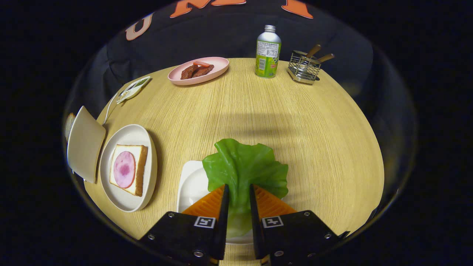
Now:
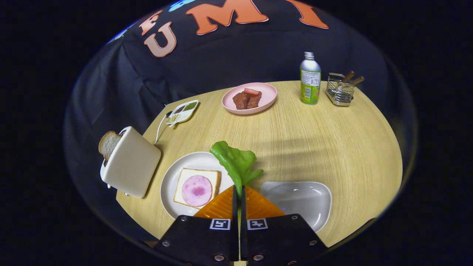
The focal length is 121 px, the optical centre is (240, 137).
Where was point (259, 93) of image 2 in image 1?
[210, 65]
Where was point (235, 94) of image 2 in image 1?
[185, 68]
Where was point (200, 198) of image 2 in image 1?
[126, 178]
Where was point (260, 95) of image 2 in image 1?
[211, 67]
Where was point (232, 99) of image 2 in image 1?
[181, 72]
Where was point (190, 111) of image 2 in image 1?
[139, 86]
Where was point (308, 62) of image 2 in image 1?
[267, 34]
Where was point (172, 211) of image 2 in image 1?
[111, 195]
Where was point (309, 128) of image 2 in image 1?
[257, 100]
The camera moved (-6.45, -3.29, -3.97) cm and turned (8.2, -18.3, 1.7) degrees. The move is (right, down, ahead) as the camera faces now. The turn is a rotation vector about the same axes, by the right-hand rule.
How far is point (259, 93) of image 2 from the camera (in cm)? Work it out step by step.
In image 1: (210, 65)
Lens distortion: too large to triangulate
Depth: about 41.8 cm
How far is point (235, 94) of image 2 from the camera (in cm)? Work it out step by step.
In image 1: (185, 68)
Lens distortion: too large to triangulate
Depth: about 47.1 cm
